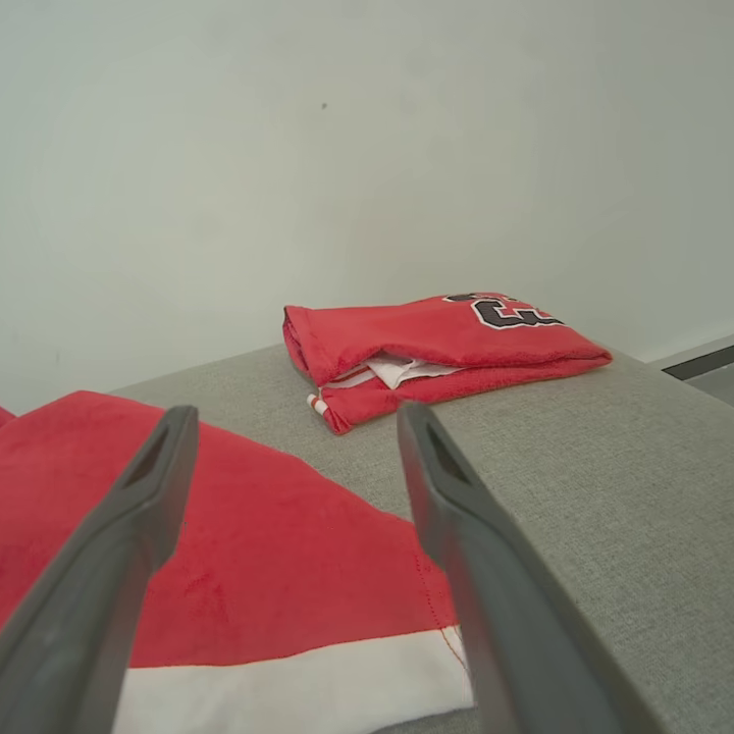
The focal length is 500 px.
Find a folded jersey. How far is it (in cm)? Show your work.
Location: (437, 342)
Opposite edges: (302, 371), (605, 349)
Size in pixels = √((605 − 302)² + (371 − 349)²) = 304 px
True size ≈ 21.2 cm
Depth = focal length × true size ÷ size in pixels = 500 × 21.2 ÷ 304 = 34.9 cm
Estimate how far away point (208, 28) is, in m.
0.503
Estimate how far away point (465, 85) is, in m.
0.578
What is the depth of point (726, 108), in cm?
65.7
